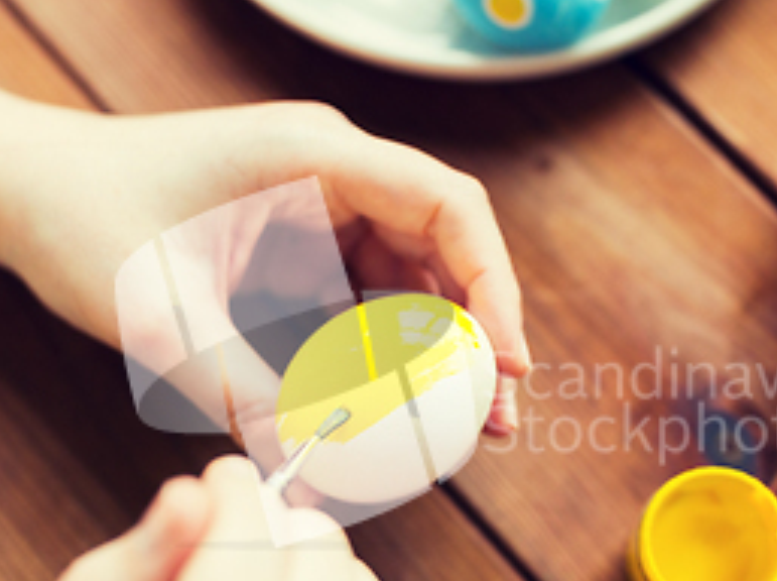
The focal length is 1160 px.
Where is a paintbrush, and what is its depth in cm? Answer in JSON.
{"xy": [303, 452], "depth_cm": 23.0}
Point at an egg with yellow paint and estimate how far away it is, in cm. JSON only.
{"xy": [388, 397], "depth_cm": 24.0}
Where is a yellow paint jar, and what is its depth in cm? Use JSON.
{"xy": [708, 549], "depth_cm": 27.9}
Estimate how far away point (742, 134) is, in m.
0.305
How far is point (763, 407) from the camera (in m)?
0.293
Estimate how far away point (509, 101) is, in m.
0.309
